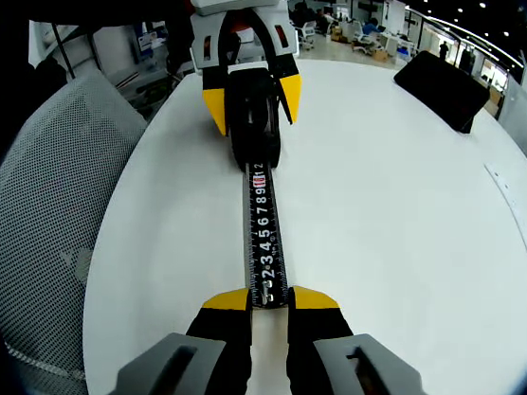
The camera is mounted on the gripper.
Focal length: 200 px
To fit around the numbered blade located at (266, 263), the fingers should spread 24 millimeters.
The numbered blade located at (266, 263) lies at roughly 126 millimeters from the camera.
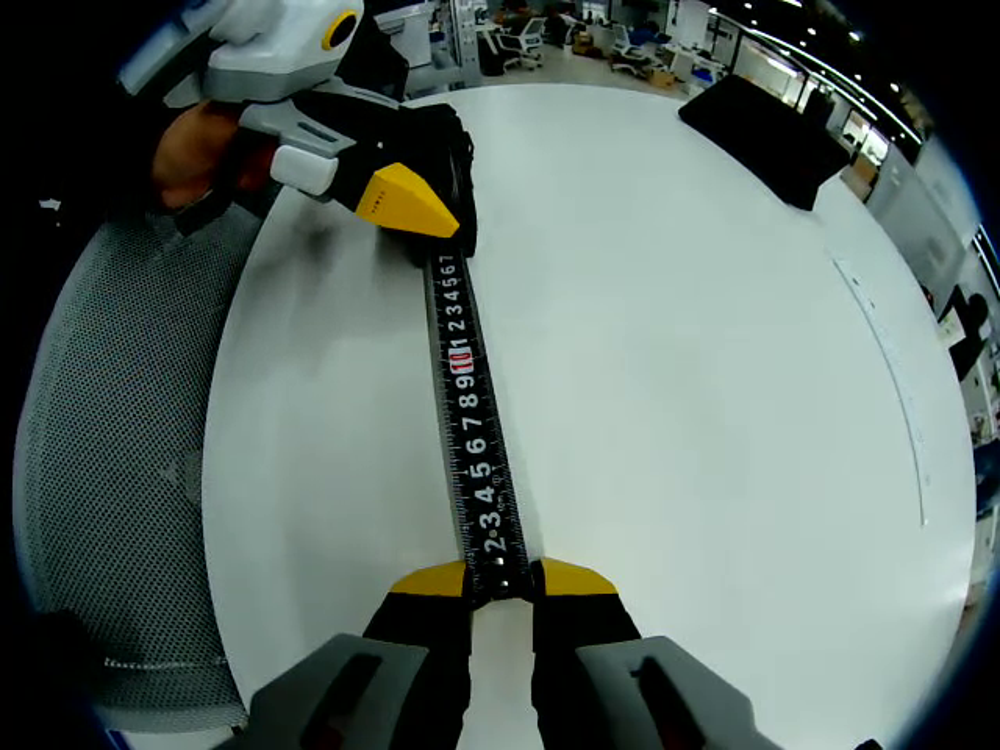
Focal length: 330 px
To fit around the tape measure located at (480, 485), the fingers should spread 21 millimeters.
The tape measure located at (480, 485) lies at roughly 115 millimeters from the camera.
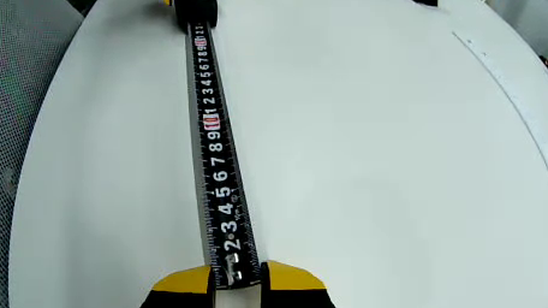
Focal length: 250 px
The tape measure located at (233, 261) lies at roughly 115 millimeters from the camera.
